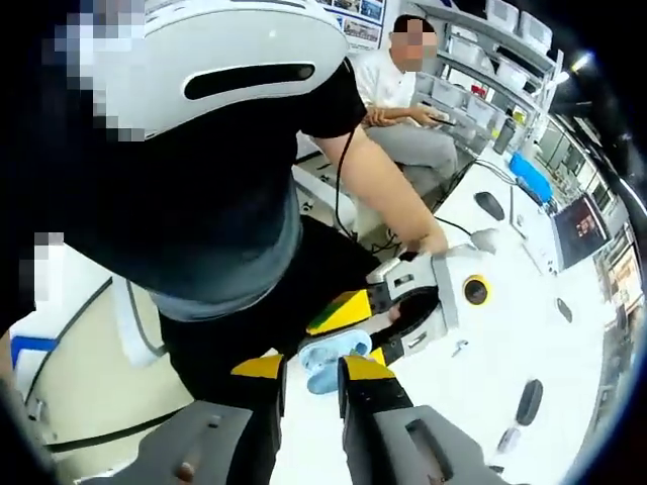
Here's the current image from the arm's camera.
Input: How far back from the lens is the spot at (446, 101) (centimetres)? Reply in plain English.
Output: It's about 127.9 cm away.
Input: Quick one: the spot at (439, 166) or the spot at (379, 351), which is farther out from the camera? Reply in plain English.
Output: It's the spot at (439, 166).
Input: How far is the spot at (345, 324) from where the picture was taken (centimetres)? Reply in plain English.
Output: Approximately 14.2 cm.
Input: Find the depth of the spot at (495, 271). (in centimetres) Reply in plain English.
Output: Roughly 31.0 cm.
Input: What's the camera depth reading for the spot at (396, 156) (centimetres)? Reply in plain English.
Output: About 83.7 cm from the camera.
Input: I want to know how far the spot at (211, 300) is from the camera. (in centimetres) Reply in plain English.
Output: It's about 28.8 cm away.
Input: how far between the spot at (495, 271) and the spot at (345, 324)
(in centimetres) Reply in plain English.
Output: Just about 37.7 cm.
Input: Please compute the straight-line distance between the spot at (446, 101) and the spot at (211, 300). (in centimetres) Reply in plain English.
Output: Approximately 223.2 cm.
